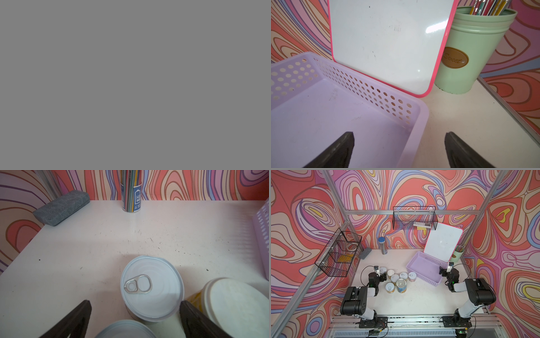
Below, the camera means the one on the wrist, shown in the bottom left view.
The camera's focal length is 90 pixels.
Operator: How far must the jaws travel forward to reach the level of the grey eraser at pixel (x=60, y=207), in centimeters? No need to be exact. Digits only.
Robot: 25
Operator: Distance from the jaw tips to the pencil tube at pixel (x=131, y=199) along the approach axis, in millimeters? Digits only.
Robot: 259
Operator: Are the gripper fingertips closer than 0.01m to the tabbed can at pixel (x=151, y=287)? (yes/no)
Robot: no
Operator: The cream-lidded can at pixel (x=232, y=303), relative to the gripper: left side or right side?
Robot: right
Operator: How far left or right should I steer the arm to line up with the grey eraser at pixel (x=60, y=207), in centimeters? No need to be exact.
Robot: left: 22
